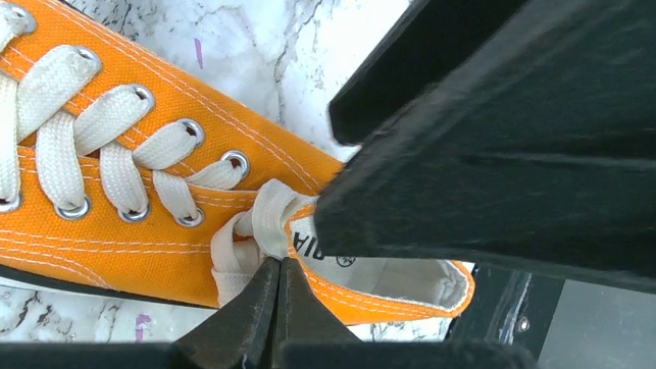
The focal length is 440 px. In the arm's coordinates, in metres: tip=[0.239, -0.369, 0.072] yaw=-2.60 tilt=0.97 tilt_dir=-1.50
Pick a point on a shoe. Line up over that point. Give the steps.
Shoe: pixel (71, 172)
Where the gripper would land: (214, 248)
Error right in the image ≈ -0.062 m
Error up in the image ≈ 0.031 m
Image right, in the arm's axes = (cos(yaw), sin(yaw)) = (cos(-2.60), sin(-2.60)) = (-0.857, -0.516)
Image up, in the arm's axes = (-sin(yaw), cos(yaw)) = (0.516, -0.857)
Move = error right × image right + error up × image up = -0.062 × (-0.857, -0.516) + 0.031 × (0.516, -0.857) = (0.069, 0.005) m
Goal = tip + move = (0.239, -0.369) + (0.069, 0.005) = (0.308, -0.364) m
Distance to move = √(0.069² + 0.005²) = 0.069 m
Lined up already (within 0.02 m)? 0.069 ≥ 0.02, so no
